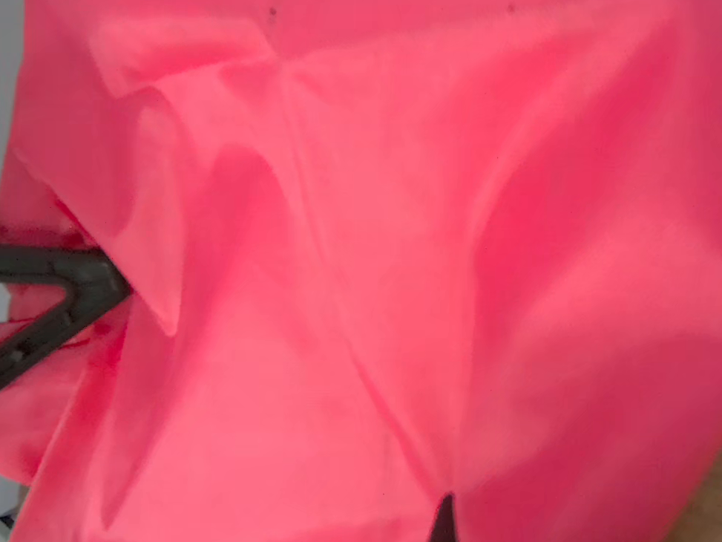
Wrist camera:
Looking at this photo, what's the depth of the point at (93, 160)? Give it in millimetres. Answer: It's roughly 161 mm from the lens.
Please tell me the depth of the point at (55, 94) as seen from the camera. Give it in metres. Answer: Somewhere near 0.161 m.
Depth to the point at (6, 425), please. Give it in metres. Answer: Roughly 0.187 m.
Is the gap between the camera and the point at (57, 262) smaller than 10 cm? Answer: no
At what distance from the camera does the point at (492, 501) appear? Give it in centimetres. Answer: 7.4 cm, roughly.
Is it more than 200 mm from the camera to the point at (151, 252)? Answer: no
